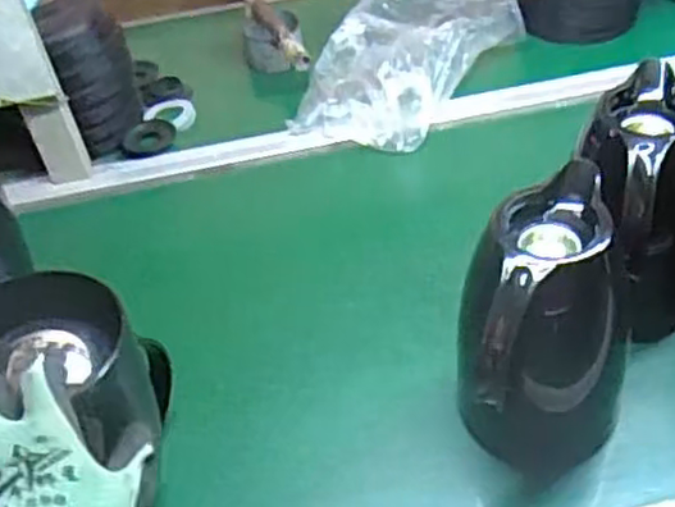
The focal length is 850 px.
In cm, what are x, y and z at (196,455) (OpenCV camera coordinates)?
(-10.9, 15.7, 66.9)

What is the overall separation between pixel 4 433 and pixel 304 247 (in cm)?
55.7

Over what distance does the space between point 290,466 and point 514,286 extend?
25.4cm

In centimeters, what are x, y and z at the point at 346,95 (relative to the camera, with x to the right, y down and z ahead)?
(1.1, -18.6, 100.0)

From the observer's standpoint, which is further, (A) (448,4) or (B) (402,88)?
(A) (448,4)

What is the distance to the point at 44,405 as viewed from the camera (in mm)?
475

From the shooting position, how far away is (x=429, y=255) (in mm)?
997

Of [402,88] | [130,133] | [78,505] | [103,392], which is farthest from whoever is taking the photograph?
[130,133]

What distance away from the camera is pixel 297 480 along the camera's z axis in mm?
663

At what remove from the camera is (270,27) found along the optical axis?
42.29 inches

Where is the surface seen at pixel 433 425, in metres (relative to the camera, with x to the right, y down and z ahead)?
(0.079, 0.142, 0.696)

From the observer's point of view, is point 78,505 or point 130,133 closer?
point 78,505

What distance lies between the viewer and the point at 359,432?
2.261 feet

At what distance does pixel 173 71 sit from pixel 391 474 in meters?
0.711

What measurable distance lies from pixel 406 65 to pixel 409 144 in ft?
0.286

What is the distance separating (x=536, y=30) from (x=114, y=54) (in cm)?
53.2

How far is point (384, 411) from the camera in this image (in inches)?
27.80

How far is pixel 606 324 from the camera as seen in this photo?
575 millimetres

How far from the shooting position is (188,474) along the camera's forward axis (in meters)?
0.661

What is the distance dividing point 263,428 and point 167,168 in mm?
384

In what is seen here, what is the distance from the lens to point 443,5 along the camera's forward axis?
3.465 ft

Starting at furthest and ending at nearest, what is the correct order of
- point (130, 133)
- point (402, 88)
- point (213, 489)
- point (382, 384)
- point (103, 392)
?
point (130, 133)
point (402, 88)
point (382, 384)
point (213, 489)
point (103, 392)

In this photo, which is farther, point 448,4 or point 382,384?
point 448,4
